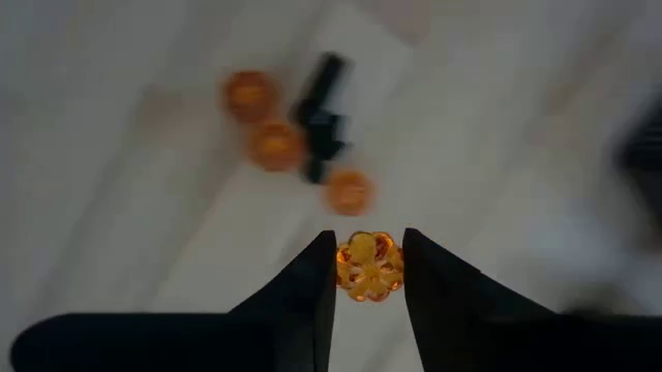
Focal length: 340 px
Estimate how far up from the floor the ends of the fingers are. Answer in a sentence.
The tips are 6.5cm up.
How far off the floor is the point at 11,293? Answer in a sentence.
It's 0.0cm up.
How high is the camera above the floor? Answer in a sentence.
The camera is at 16.1cm.
